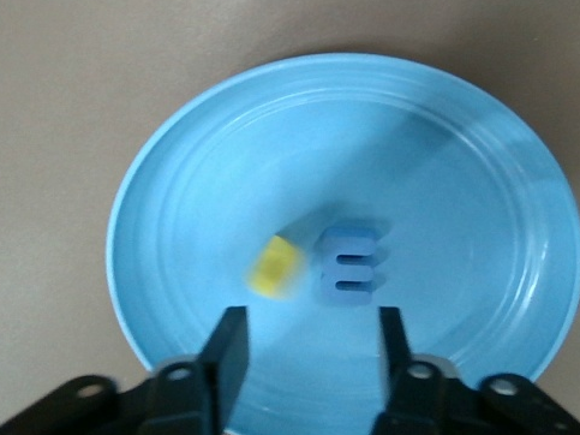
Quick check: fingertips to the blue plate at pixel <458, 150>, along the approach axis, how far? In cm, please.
2.9 cm
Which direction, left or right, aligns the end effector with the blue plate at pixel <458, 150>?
right
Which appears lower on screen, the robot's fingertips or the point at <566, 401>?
the point at <566, 401>
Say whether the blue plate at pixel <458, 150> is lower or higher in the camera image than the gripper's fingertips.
higher
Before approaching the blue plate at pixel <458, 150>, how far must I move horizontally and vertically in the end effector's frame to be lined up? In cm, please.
5.7 cm to the right; 6.2 cm up
